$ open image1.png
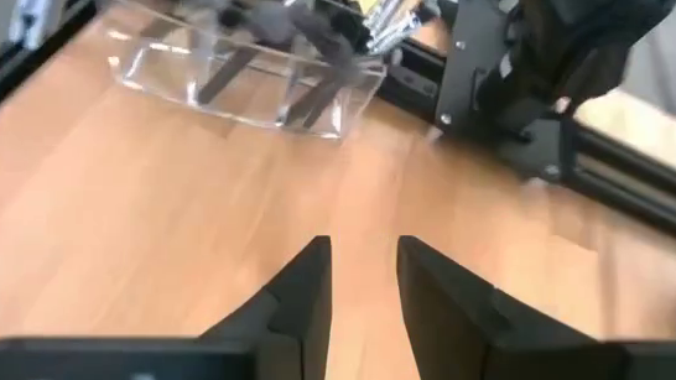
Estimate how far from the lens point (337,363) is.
9.5 inches
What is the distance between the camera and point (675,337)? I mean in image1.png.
13.7 inches
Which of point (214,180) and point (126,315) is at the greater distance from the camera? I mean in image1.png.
Point (214,180)
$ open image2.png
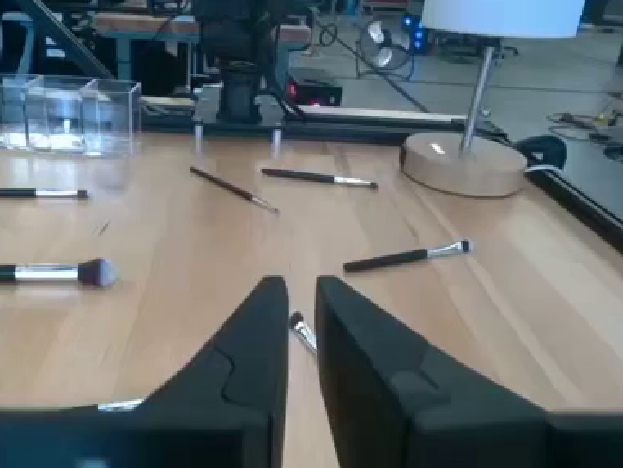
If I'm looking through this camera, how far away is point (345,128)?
30.0 inches
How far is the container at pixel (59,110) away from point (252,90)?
10.0 inches
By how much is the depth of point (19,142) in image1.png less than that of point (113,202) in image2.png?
10.8 inches
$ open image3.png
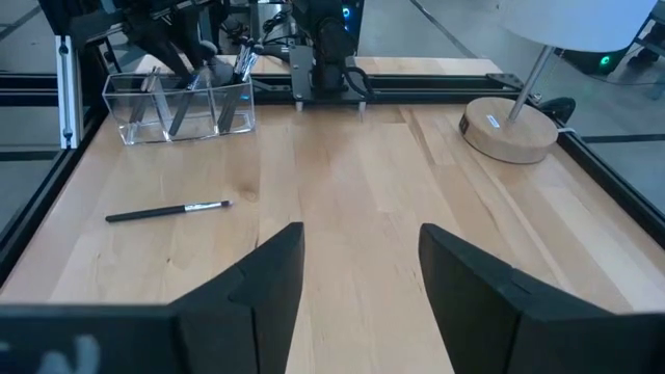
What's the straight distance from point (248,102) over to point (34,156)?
11.1 inches
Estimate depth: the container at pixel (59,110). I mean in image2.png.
23.7 inches
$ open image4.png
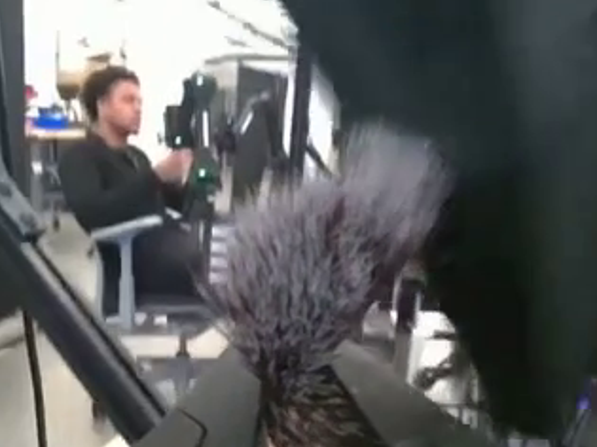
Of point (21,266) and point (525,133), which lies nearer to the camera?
Point (525,133)
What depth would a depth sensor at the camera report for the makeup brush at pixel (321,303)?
3.3 inches
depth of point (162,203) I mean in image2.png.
20.4 inches
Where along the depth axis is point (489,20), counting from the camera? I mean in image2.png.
21.3 inches
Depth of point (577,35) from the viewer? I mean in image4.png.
3.3 inches
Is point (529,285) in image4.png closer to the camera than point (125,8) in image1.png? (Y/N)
Y
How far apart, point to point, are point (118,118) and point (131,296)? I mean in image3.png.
9.8 inches
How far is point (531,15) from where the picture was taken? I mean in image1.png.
11.7 inches
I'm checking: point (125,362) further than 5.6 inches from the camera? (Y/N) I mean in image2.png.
Y
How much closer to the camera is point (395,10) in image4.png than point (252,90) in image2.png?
24.5 inches
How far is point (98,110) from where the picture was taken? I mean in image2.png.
24.2 inches
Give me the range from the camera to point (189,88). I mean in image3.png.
17.5 inches
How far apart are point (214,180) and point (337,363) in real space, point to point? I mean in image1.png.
5.6 inches
